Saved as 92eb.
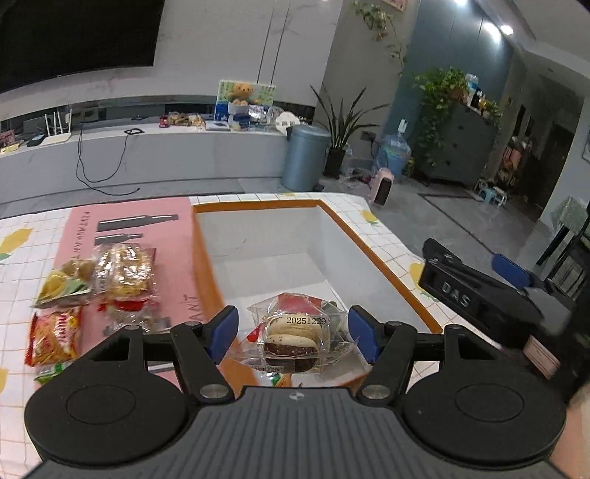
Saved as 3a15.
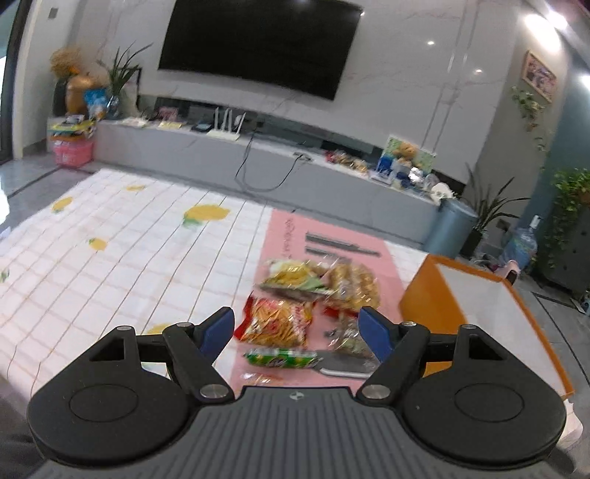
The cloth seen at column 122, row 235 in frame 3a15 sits 40 centimetres from the camera.
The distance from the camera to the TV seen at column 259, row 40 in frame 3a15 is 125 centimetres.
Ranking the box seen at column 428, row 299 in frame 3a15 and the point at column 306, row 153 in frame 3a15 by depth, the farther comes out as the point at column 306, row 153 in frame 3a15.
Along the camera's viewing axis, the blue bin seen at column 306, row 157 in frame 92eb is 151 centimetres out.
